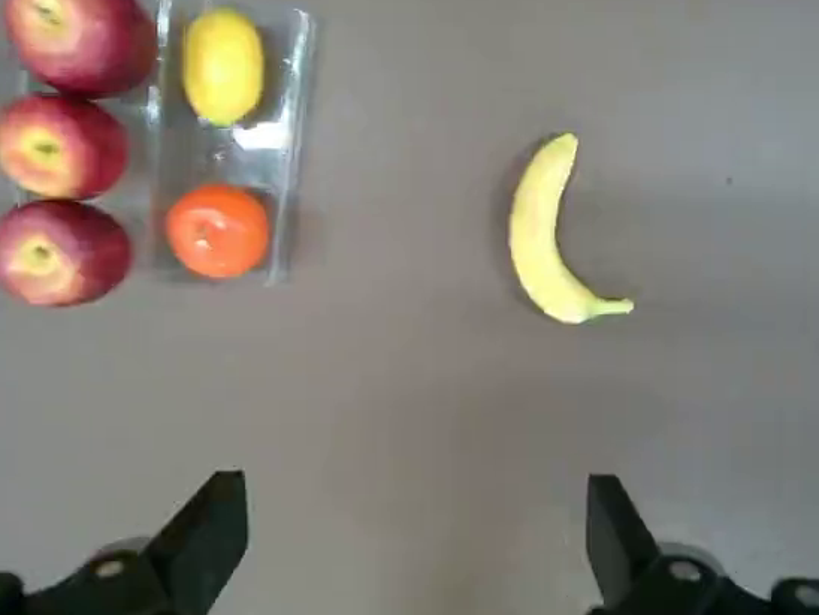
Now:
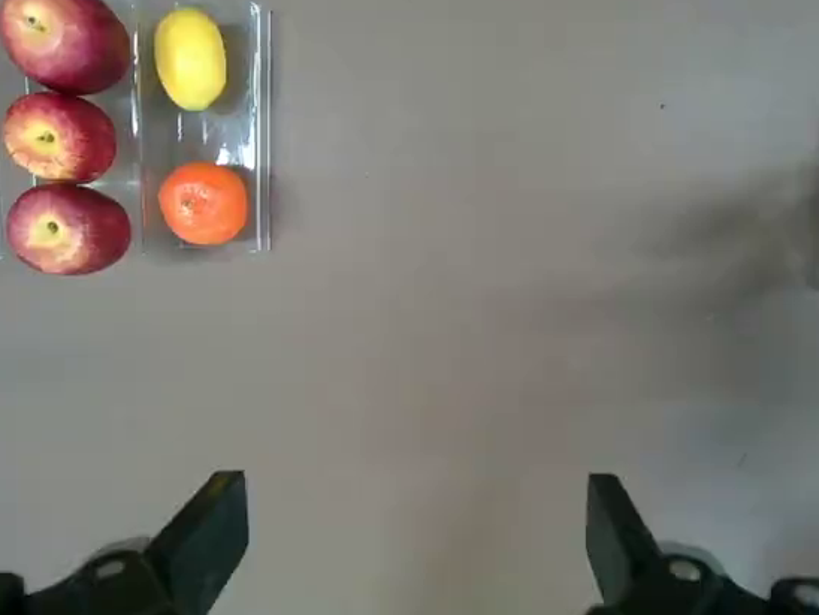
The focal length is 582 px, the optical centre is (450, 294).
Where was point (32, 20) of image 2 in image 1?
[45, 11]
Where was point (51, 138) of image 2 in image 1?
[51, 148]
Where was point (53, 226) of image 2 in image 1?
[41, 252]
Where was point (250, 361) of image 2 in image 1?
[246, 400]
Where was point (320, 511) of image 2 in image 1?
[304, 565]
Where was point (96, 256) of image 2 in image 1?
[88, 287]
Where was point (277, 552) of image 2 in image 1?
[250, 604]
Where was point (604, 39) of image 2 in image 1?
[682, 101]
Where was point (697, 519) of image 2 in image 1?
hidden
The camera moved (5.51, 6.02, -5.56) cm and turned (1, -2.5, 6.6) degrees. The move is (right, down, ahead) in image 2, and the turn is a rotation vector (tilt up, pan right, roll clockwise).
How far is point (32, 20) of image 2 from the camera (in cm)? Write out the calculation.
In image 1: (45, 11)
Lens distortion: small
With the camera's turn undone = (45, 11) rotated by (-1, 2.5, -6.6) degrees = (57, 77)
Shift in y = 77 - 20 = 57 px
Pixels from centre = 77 - 294 = -217 px
Depth = (focal length * move down - pixels from centre * move ahead) / shift = (582 * 6.02 - (-217) * (-5.56)) / 57 = (3503.64 - 1206.52) / 57 = 2297.12 / 57 = 40.3 cm
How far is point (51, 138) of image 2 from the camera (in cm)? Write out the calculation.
In image 1: (51, 148)
Lens distortion: small
With the camera's turn undone = (51, 148) rotated by (-1, 2.5, -6.6) degrees = (76, 207)
Shift in y = 207 - 138 = 69 px
Pixels from centre = 207 - 294 = -87 px
Depth = (focal length * move down - pixels from centre * move ahead) / shift = (582 * 6.02 - (-87) * (-5.56)) / 69 = (3503.64 - 483.72) / 69 = 3019.92 / 69 = 43.8 cm
